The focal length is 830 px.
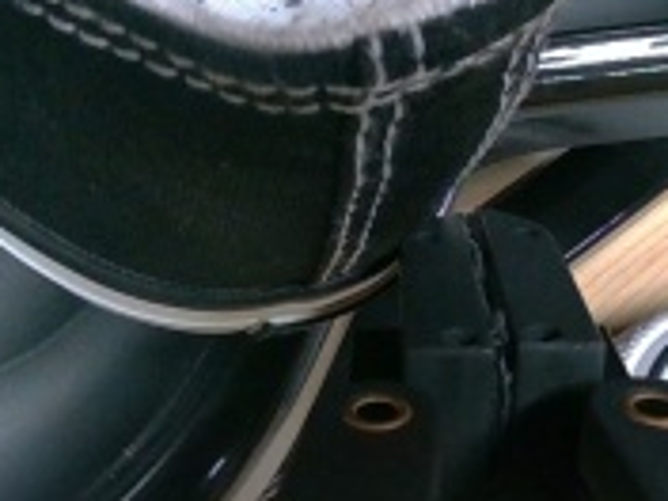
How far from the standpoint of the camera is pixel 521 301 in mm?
91

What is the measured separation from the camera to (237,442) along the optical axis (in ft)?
0.40

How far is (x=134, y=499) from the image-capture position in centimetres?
13.1

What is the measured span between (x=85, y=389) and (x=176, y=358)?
0.053 feet

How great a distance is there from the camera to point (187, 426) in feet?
0.42

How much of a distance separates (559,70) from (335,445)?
0.355ft

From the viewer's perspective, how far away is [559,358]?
0.08m

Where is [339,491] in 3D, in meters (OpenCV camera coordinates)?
(0.001, 0.020, 0.066)

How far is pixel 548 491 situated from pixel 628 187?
185 mm

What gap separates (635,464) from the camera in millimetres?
67

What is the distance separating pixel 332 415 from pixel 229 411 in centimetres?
5.1

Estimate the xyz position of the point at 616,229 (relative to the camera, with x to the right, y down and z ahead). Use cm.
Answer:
(8.8, -0.6, 24.9)

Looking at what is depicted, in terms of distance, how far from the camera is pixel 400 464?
0.07 metres

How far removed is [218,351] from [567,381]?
2.39 inches

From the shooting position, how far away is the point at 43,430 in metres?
0.13

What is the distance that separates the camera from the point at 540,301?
91mm

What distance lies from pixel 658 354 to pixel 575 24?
8.3cm

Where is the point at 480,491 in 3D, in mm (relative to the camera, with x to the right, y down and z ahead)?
(16, 26, 86)

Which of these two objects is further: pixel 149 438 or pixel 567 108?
pixel 567 108
